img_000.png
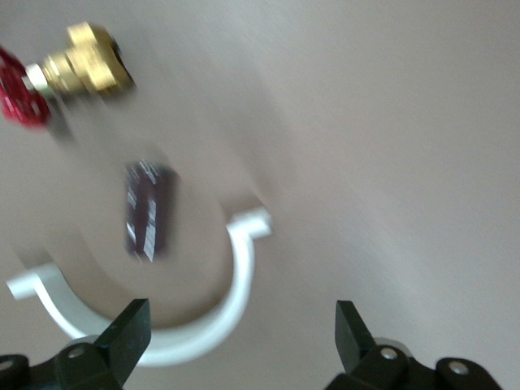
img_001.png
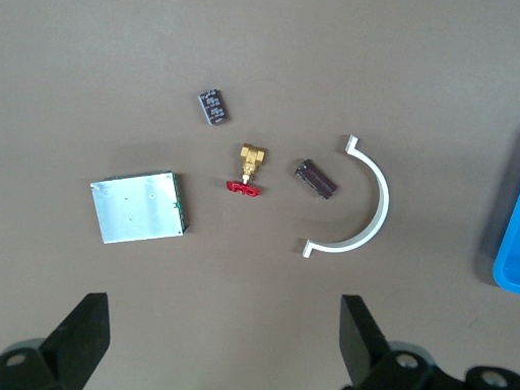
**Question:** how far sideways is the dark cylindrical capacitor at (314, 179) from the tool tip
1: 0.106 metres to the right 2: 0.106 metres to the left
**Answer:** 1: 0.106 metres to the right

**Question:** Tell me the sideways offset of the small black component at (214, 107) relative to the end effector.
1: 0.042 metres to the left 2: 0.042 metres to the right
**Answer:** 1: 0.042 metres to the left

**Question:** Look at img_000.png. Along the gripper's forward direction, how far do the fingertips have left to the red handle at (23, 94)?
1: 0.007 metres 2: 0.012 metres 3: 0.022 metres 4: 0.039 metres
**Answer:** 4: 0.039 metres

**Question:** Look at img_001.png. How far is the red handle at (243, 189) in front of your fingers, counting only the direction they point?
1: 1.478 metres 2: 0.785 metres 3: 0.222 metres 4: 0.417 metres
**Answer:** 4: 0.417 metres

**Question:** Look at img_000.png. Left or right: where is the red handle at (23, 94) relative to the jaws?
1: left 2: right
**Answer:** 1: left

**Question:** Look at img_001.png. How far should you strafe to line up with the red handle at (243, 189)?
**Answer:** 0.001 metres to the right

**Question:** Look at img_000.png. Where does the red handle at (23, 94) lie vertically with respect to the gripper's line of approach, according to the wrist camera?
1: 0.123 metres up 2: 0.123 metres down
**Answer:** 1: 0.123 metres up

